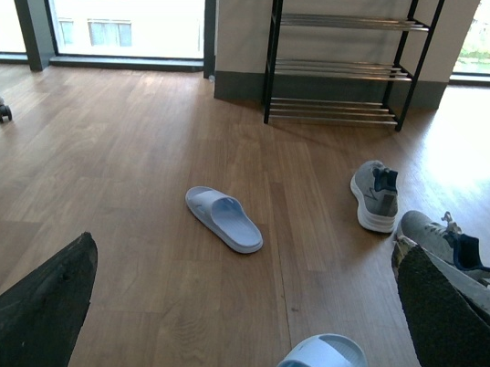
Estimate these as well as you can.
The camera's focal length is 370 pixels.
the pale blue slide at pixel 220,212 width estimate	8.9 cm
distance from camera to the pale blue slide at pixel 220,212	82.0 cm
